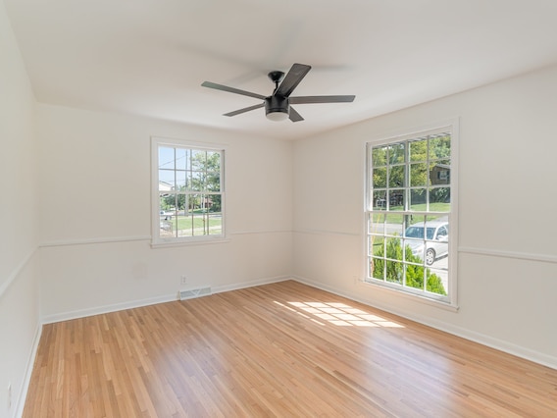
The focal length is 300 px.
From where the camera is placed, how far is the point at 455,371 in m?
2.59

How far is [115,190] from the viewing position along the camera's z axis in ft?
13.2

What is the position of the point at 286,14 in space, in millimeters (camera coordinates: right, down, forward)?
(52, -1238, 1898)

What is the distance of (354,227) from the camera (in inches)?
177

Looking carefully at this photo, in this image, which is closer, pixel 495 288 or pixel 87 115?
pixel 495 288

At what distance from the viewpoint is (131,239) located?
4148mm

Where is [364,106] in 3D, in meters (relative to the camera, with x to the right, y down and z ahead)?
(1.05, -1.25, 3.66)

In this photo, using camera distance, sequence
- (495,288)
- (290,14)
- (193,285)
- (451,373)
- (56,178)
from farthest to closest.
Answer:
(193,285) > (56,178) > (495,288) > (451,373) > (290,14)

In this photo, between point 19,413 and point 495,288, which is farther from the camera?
point 495,288

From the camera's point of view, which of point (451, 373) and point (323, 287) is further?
point (323, 287)

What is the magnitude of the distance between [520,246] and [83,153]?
5.00 meters

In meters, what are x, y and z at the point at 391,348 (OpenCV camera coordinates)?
(1.13, 1.39, 2.99)

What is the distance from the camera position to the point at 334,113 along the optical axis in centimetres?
391

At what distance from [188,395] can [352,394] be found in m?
1.24

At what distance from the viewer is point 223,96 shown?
3.29 m

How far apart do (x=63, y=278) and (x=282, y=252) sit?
342 cm

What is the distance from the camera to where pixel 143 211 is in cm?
424

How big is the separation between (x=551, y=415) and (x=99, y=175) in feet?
16.3

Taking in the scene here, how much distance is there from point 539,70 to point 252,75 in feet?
8.57

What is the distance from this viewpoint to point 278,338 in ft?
10.6

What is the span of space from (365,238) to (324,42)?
285cm

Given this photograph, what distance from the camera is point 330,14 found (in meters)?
1.91

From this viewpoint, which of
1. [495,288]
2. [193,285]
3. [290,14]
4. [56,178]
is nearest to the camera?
[290,14]
